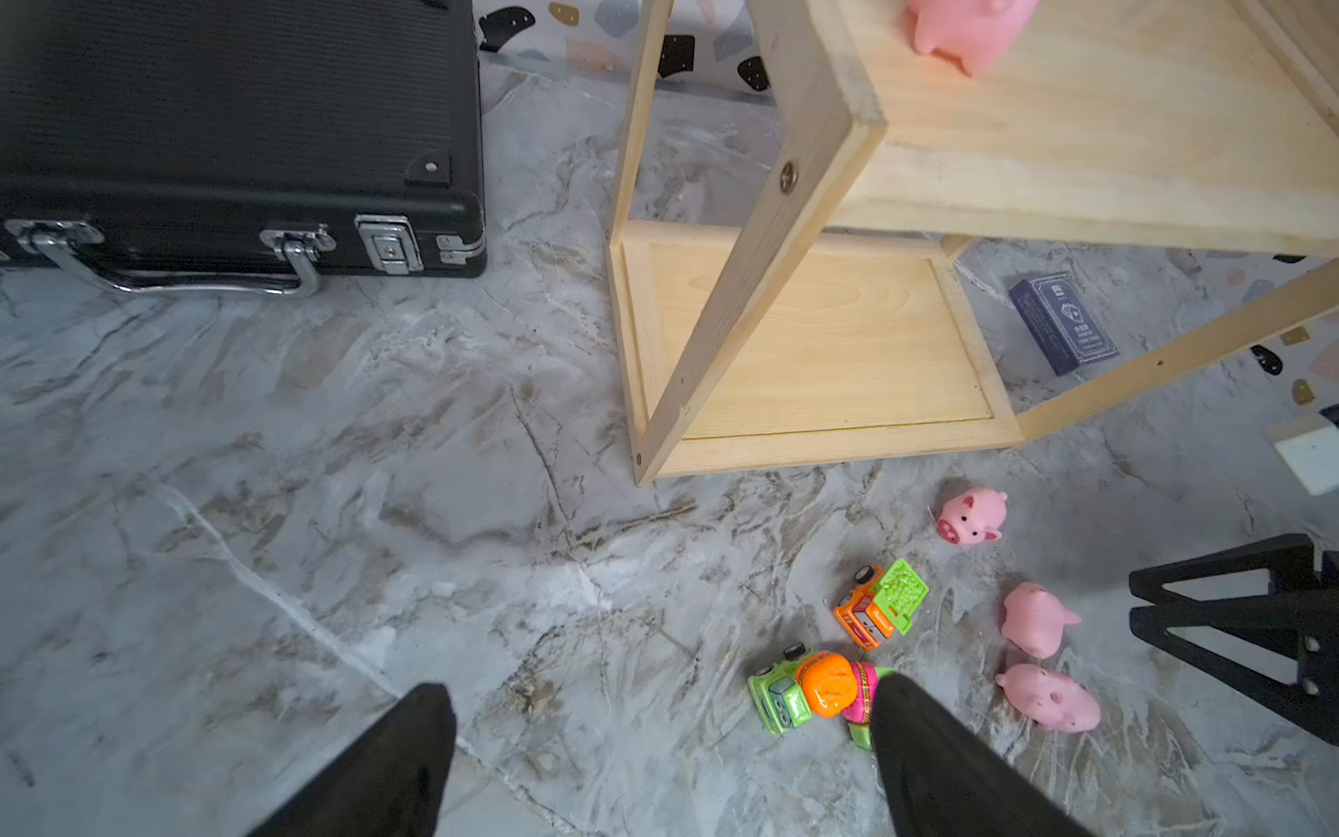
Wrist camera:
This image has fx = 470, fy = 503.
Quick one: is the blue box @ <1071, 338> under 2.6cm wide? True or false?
false
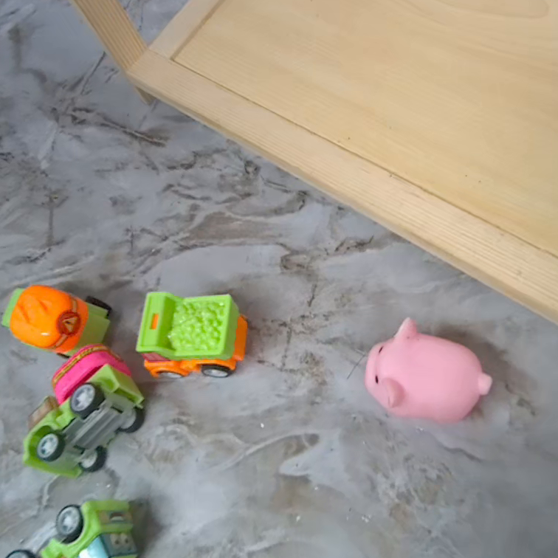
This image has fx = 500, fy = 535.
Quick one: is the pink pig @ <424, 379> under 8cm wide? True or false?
true
